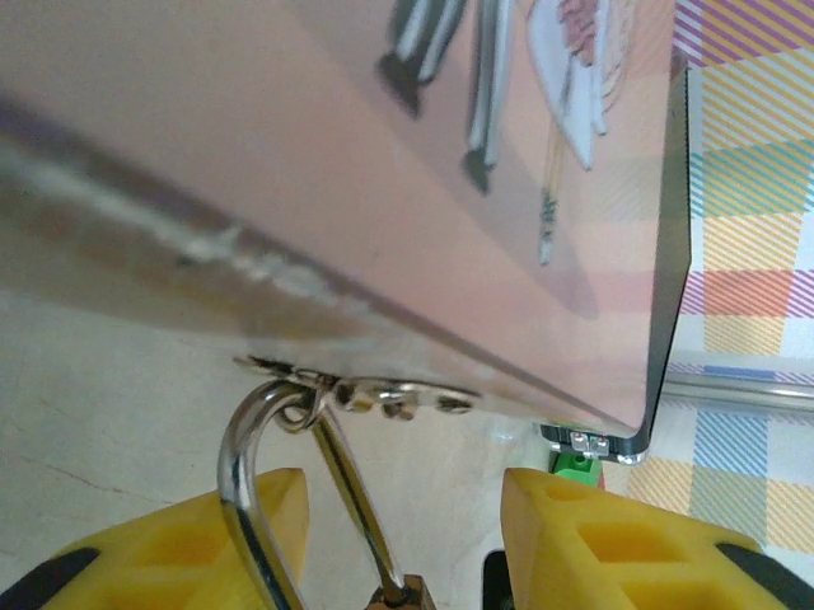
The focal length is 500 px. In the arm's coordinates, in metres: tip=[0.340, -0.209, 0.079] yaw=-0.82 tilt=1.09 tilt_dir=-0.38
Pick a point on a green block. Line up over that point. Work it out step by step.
Green block: at (575, 468)
Going straight down, the gripper lands at: (199, 443)
Error right in the image ≈ 0.280 m
Error up in the image ≈ -0.097 m
Image right, in the arm's axes = (cos(yaw), sin(yaw)) = (cos(-0.82), sin(-0.82)) = (0.682, -0.731)
Image up, in the arm's axes = (-sin(yaw), cos(yaw)) = (0.731, 0.682)
Move = error right × image right + error up × image up = 0.280 × (0.682, -0.731) + (-0.097) × (0.731, 0.682) = (0.120, -0.271) m
Target = tip + move = (0.340, -0.209) + (0.120, -0.271) = (0.460, -0.480) m
Distance to move = √(0.120² + (-0.271)²) = 0.296 m
Lined up before the move (within 0.02 m)? 0.296 ≥ 0.02, so no
